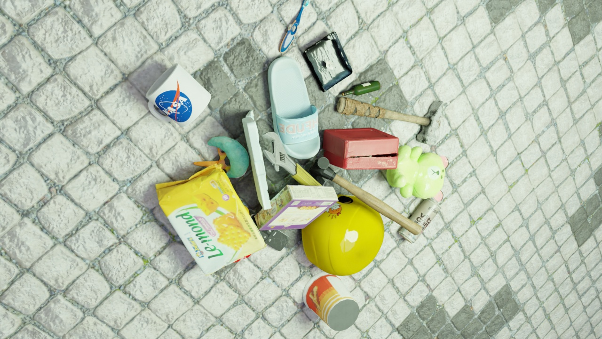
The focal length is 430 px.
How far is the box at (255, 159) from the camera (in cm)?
95.4
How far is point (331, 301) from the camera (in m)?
1.105
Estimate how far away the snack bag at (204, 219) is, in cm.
96.1
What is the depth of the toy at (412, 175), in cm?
117.7
